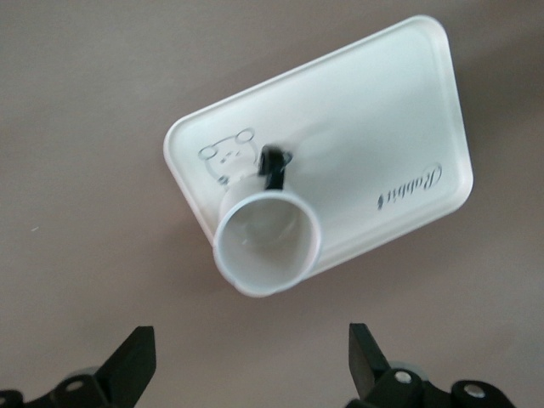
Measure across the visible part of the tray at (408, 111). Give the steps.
Real span ≈ 22.3 cm
Opposite edges: (293, 69), (371, 248)
Apparent span = √((371 − 293)² + (248 − 69)²) = 195 px
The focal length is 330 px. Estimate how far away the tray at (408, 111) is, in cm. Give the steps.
Depth = focal length × real span / apparent span = 330 × 22.3 / 195 = 37.7 cm
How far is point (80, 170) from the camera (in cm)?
32.3
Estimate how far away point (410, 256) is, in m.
0.416
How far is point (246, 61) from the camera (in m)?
0.316
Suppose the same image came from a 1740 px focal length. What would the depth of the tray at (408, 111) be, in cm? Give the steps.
Depth = focal length × real span / apparent span = 1740 × 22.3 / 195 = 199.0 cm
